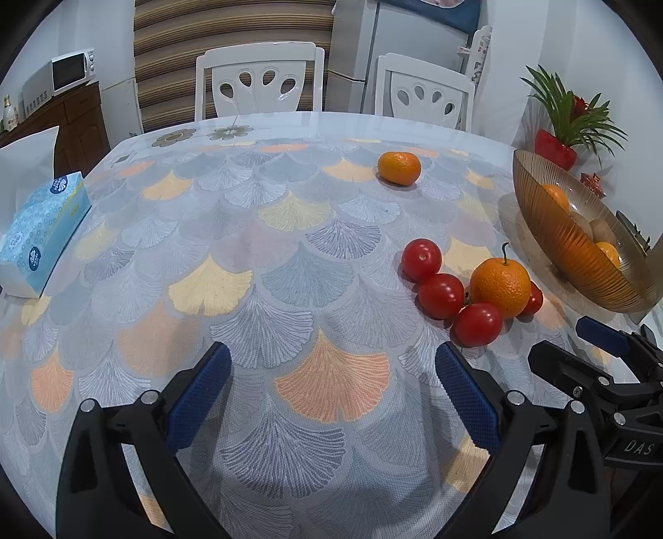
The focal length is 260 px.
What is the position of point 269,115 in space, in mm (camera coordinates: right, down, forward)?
(-126, -317, 433)

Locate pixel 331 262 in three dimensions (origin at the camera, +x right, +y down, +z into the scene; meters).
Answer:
(0.000, -0.007, 0.171)

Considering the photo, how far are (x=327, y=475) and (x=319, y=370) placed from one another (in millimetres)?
54

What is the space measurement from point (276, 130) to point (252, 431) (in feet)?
1.348

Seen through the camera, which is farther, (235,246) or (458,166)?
(458,166)

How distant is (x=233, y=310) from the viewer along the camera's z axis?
138 mm

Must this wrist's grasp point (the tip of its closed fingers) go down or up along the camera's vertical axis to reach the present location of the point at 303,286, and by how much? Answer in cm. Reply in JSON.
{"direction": "up", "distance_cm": 2.7}

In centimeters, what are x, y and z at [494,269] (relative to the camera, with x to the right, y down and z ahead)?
(10.1, -0.2, 13.6)

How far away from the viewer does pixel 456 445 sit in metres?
0.098

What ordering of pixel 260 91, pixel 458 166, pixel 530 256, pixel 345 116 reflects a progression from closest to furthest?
pixel 530 256 < pixel 458 166 < pixel 345 116 < pixel 260 91

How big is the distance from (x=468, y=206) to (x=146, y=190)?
0.348m

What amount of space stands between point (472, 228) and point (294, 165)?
18.9 centimetres

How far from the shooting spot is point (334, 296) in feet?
0.503

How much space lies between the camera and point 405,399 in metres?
0.115

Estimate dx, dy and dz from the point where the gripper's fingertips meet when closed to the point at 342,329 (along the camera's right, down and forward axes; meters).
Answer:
(0.006, -0.004, 0.008)

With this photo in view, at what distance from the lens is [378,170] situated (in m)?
0.267

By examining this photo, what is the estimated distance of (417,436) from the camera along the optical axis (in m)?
0.102

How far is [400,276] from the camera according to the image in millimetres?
169

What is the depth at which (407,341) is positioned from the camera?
13.8 cm

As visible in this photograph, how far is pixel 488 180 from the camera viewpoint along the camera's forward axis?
306mm

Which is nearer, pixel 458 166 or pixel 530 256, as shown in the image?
pixel 530 256

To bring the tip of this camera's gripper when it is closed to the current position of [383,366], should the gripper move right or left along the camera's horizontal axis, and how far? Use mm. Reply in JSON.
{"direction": "right", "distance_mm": 27}

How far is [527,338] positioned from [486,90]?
93.8 centimetres

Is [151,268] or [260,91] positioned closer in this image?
[151,268]

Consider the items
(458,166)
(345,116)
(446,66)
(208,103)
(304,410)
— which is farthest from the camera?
(446,66)

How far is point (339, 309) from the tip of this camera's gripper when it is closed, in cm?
2.2

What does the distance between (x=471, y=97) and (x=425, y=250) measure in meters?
0.875
